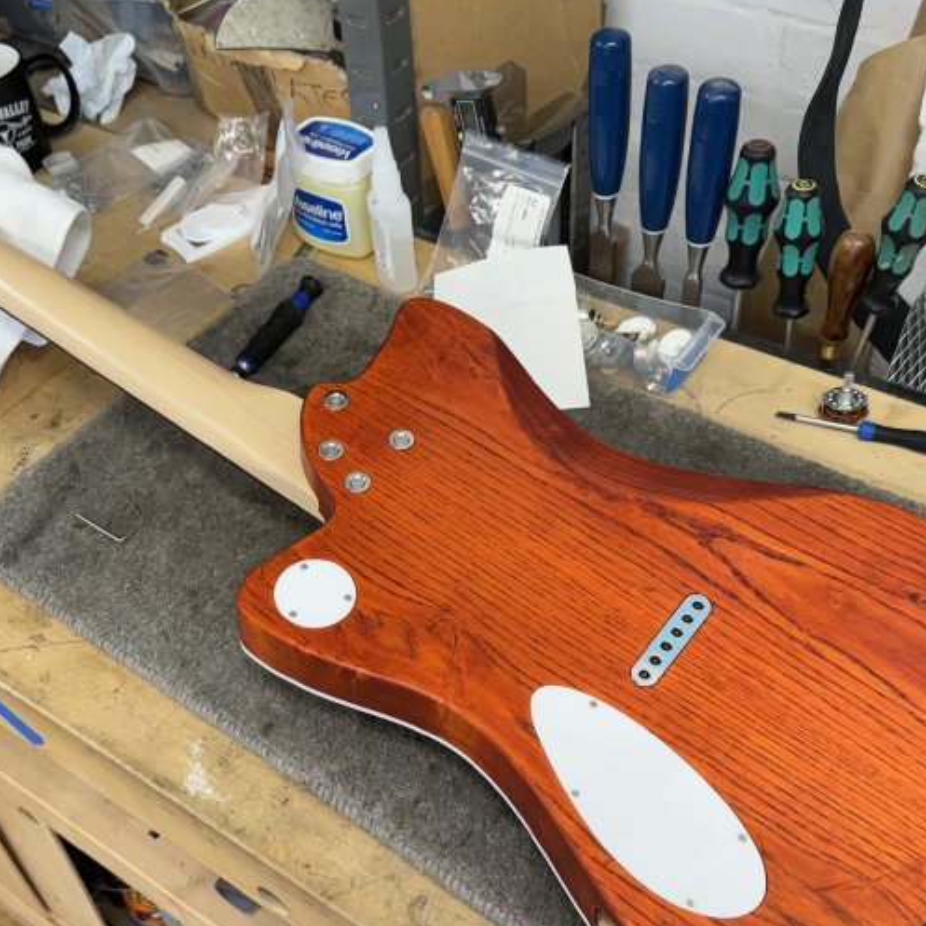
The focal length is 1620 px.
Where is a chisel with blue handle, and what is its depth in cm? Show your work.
Pixel: (608, 142)
Endpoints: (602, 282), (612, 27)
Apparent size = sqrt((612 - 602)^2 + (282 - 27)^2) = 255 px
Real size: about 20.0 cm
Depth = focal length * real size / apparent size = 1620 * 20.0 / 255 = 127.1 cm
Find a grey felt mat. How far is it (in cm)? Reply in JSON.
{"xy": [470, 839], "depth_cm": 99.4}
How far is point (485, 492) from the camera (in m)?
1.058
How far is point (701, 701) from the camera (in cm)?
94.8
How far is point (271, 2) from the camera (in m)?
1.419
